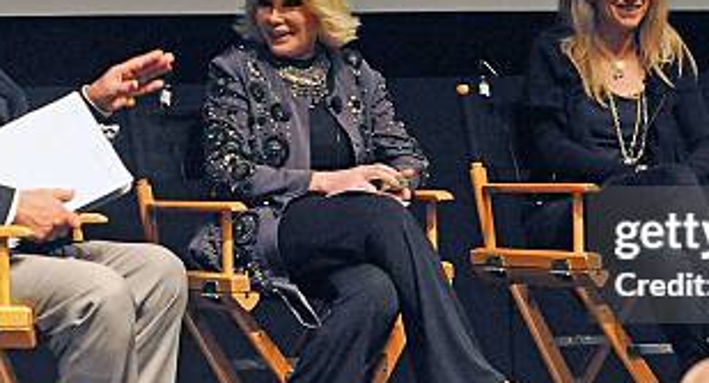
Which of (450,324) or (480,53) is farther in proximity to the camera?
(480,53)

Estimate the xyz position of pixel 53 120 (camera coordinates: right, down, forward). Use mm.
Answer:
(-605, -143, 8939)

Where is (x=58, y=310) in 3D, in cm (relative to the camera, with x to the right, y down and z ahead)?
(-57, 23, 862)

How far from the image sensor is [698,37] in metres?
11.3

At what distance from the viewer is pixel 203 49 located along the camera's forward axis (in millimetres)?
10961

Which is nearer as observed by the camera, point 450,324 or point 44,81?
point 450,324

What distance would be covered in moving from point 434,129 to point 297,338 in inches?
25.0

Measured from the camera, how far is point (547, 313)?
37.7 feet

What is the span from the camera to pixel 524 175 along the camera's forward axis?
33.8 ft

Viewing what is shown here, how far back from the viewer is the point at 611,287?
1018 centimetres

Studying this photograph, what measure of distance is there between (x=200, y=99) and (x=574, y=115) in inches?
46.0

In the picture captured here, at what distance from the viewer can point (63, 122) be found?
8.95 m

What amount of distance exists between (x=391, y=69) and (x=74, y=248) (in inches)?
81.9

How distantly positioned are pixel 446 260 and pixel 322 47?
154 centimetres

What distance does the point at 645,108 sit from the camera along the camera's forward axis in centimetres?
1042

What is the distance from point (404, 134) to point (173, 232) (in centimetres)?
121

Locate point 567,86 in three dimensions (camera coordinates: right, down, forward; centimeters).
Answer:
(50, -25, 1038)

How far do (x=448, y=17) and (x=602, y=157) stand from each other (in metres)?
1.15

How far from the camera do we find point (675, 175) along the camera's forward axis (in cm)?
977

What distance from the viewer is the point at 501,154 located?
1025 centimetres
